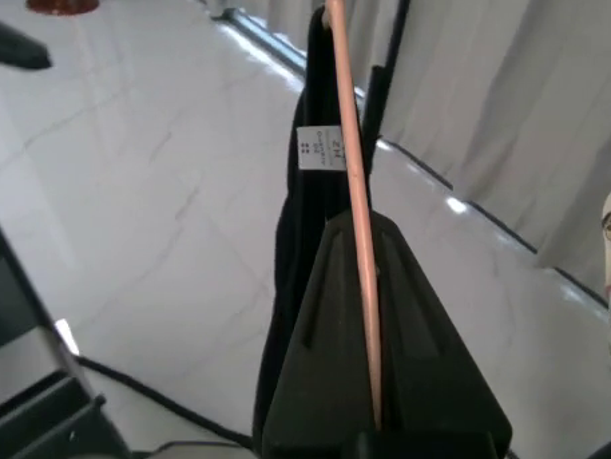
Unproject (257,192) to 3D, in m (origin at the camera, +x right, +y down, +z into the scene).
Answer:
(-0.178, -0.142, 1.655)

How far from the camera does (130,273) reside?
4.430 feet

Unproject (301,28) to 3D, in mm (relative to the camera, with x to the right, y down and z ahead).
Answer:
(-16, -1003, 2167)

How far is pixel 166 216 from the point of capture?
1533 millimetres

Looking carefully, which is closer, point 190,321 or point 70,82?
point 190,321

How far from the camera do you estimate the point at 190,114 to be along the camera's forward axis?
1.985 m

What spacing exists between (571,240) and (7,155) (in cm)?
207.1

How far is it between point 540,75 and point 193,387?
1372 millimetres

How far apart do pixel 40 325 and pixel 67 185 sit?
138.0 centimetres

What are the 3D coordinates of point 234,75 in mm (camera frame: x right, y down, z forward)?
(-361, -796, 2259)

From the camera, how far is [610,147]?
1206 mm

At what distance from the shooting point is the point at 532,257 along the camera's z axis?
1524mm

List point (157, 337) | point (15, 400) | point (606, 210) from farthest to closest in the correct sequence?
point (157, 337) → point (606, 210) → point (15, 400)

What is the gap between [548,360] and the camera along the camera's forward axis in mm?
1251

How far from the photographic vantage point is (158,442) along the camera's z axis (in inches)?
40.36

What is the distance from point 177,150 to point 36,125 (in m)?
0.611

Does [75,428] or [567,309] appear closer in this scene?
[75,428]

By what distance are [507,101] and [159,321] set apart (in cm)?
130.7

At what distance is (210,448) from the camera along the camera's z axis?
0.818m

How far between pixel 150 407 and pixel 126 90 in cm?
156.5

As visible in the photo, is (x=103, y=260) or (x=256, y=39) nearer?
(x=103, y=260)

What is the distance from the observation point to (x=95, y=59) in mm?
2270

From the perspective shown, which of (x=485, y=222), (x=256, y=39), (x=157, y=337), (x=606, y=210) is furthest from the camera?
(x=256, y=39)
